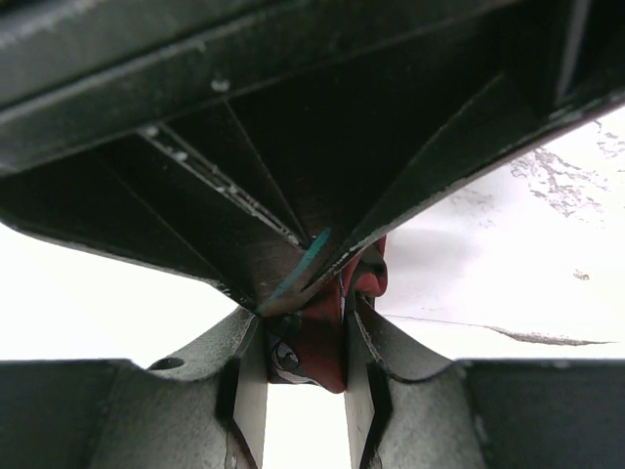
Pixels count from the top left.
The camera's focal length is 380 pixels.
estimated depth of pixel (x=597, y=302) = 147 mm
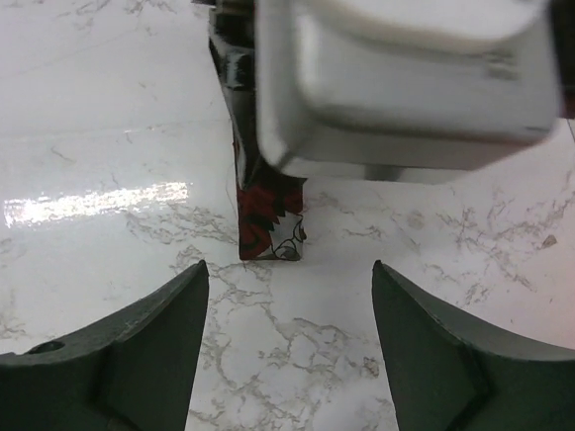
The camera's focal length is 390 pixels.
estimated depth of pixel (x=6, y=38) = 221 mm
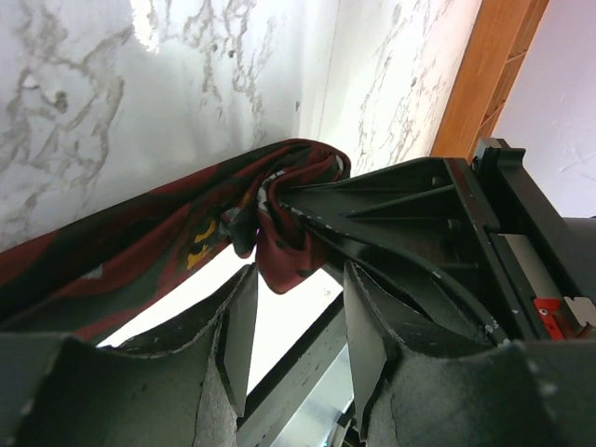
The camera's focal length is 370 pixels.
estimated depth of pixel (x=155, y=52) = 112 mm
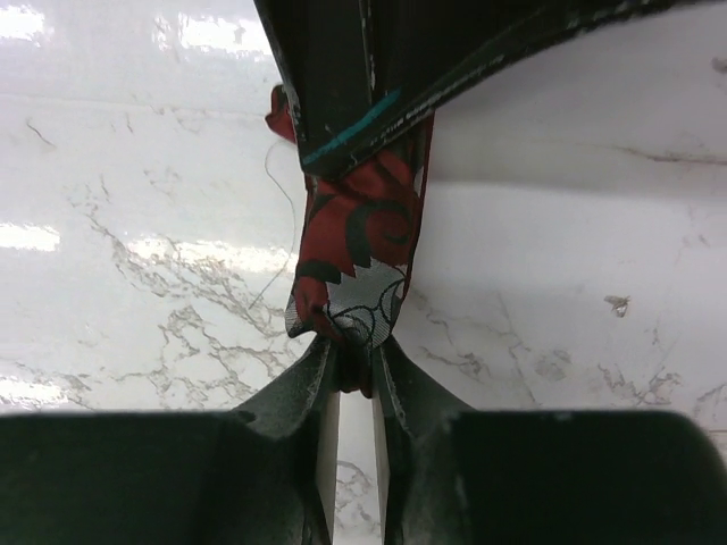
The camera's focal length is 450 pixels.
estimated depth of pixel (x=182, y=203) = 166 mm
